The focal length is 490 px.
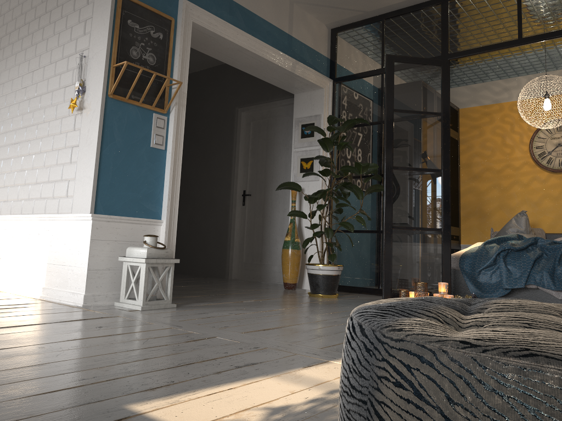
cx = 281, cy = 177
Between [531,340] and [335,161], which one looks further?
[335,161]

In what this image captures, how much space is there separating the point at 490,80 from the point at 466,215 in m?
1.99

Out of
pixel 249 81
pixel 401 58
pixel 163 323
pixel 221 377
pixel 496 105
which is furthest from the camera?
pixel 496 105

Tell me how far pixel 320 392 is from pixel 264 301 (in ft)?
8.16

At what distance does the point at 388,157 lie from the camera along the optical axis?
4.52 m

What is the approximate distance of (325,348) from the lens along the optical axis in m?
2.12

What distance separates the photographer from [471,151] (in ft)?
23.4

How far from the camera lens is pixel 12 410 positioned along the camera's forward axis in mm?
1203

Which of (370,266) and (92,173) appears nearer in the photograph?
(92,173)

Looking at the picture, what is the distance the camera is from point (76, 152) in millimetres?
3400

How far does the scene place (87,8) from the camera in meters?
3.59

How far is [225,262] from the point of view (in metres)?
6.36

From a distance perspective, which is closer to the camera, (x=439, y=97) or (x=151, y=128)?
(x=151, y=128)

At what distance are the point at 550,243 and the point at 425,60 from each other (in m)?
2.11

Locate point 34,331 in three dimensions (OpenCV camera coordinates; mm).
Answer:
(-1135, 711, 2239)

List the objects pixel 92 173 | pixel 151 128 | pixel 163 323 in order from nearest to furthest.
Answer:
pixel 163 323, pixel 92 173, pixel 151 128

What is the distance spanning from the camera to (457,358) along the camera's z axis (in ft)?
1.68

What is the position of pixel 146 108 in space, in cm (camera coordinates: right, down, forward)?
(-99, -51, 358)

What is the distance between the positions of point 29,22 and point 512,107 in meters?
6.06

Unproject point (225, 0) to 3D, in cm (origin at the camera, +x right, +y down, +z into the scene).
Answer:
(-49, -157, 431)

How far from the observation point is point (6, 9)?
4.59 metres

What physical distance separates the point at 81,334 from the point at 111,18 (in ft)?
7.20

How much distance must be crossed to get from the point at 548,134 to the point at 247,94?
4.06 m
